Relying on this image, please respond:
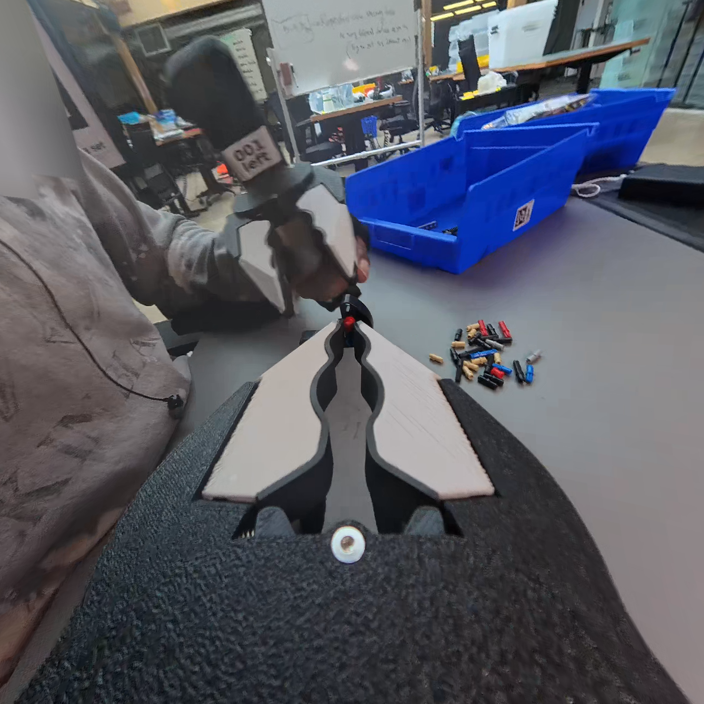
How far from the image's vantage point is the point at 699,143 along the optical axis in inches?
101.17

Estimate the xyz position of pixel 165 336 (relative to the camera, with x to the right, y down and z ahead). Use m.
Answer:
(-0.251, -0.021, 0.404)

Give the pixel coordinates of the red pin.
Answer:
[348, 322]

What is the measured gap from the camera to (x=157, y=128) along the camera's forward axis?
3750mm

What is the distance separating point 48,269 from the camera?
20.1cm

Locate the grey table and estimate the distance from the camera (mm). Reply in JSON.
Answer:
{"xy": [573, 343], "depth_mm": 260}

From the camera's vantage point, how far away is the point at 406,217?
526 millimetres

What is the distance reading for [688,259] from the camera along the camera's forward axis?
31.6 cm

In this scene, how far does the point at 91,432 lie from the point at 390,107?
324.4cm

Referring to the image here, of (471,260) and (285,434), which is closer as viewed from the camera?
(285,434)

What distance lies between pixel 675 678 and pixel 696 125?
5054mm

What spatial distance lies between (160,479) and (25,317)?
20.1 centimetres

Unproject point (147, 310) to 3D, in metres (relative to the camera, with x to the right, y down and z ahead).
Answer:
(-0.319, -0.064, 0.467)

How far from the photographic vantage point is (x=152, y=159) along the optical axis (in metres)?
2.845

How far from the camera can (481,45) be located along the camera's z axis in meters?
3.688

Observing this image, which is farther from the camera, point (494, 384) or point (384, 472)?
point (494, 384)

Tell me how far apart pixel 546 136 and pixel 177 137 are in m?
4.115

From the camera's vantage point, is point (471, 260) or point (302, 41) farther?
point (302, 41)

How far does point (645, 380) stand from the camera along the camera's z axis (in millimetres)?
220
